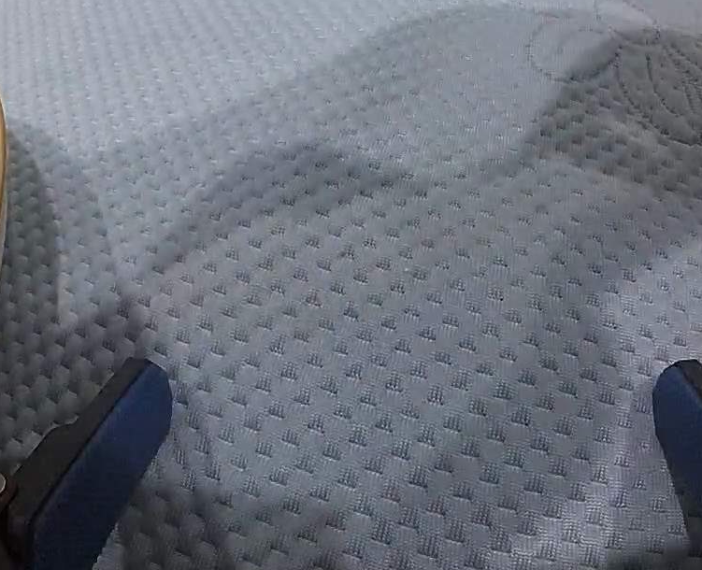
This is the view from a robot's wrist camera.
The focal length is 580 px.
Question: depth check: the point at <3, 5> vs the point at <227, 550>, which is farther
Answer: point at <3, 5>

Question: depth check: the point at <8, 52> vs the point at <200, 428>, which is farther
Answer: point at <8, 52>

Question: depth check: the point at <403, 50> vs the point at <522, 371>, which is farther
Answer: point at <403, 50>

